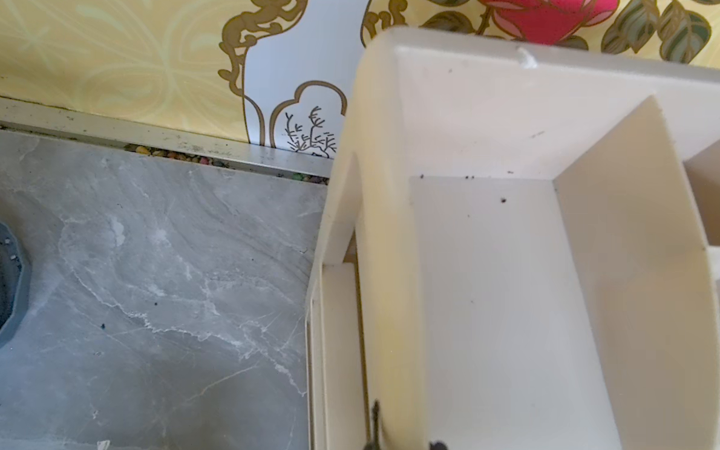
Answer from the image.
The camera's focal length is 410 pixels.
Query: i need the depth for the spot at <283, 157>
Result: Around 413mm
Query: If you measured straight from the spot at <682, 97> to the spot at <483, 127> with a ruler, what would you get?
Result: Around 73mm
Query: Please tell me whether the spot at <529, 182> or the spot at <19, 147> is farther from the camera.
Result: The spot at <19, 147>
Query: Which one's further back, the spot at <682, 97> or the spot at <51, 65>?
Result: The spot at <51, 65>
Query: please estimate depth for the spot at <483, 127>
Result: Around 153mm
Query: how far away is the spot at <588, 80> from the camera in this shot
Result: Around 131mm
